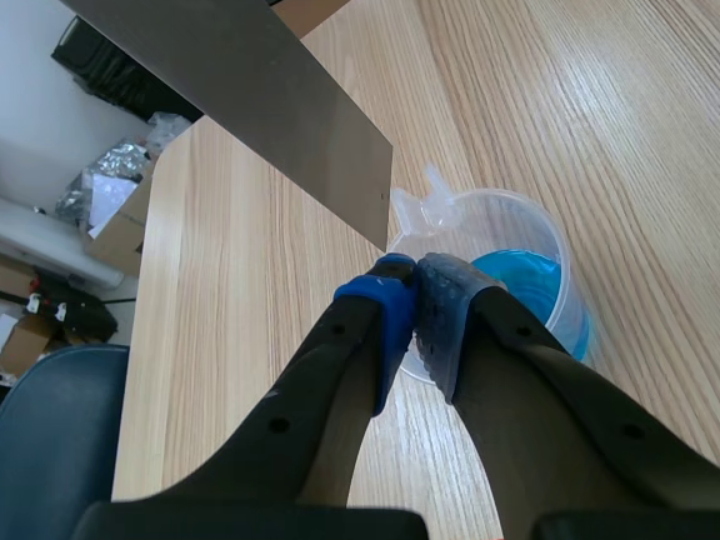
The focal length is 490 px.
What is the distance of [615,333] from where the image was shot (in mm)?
249

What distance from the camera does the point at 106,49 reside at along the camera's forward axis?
6.400 feet

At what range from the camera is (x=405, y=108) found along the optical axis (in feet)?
1.363

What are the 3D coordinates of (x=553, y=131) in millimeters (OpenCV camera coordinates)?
(126, -90, 320)

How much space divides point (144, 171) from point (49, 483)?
168.2 centimetres

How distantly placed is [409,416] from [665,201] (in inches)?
7.43

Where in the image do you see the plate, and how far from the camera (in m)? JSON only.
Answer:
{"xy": [234, 61], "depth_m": 0.108}

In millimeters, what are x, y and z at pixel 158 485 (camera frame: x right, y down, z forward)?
(-170, 182, 410)

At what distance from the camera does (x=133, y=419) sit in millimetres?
468

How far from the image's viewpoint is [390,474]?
0.291 meters

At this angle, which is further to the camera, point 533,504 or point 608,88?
point 608,88

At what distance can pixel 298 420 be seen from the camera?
2.66 inches

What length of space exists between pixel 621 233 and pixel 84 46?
2.219 m

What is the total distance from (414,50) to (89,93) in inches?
83.66

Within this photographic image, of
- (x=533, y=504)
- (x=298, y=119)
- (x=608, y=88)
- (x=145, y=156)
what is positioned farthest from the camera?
(x=145, y=156)

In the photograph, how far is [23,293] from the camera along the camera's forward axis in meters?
1.901

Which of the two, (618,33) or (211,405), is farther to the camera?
(211,405)

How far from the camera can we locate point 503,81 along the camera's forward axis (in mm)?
362

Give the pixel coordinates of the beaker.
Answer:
(515, 275)
